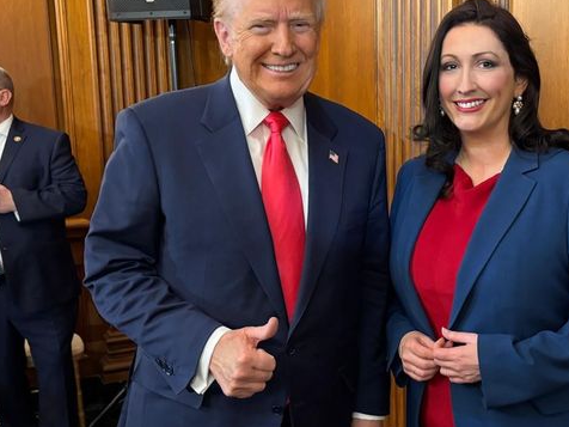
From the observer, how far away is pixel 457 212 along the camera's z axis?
5.04ft

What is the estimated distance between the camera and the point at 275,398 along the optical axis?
1484 millimetres

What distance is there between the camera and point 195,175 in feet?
4.79

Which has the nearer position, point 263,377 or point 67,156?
point 263,377

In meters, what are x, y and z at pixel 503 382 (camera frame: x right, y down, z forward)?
(0.40, 0.31, 1.35)

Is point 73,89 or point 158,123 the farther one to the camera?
point 73,89

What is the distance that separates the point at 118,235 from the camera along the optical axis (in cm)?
146

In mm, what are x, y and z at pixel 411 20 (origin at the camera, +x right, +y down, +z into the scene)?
(411, -621, 2420)

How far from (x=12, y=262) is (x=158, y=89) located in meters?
1.45

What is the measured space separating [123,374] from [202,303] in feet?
10.2

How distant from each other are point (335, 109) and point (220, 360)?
624 mm

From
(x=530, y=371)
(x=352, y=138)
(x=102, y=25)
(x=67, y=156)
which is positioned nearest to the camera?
(x=530, y=371)

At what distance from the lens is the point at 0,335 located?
11.2ft

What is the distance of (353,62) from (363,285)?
1.46 m

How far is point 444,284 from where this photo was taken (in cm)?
150

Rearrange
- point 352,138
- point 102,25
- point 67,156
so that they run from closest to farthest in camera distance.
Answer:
point 352,138
point 67,156
point 102,25

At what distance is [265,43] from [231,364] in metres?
0.60

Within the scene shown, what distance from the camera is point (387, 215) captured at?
166 centimetres

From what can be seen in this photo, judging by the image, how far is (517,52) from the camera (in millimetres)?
1480

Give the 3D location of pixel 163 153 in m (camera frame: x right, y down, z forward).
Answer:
(-0.22, -0.11, 1.46)

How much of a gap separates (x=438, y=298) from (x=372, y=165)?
32cm

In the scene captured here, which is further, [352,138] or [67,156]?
[67,156]

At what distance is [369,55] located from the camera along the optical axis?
2768 mm
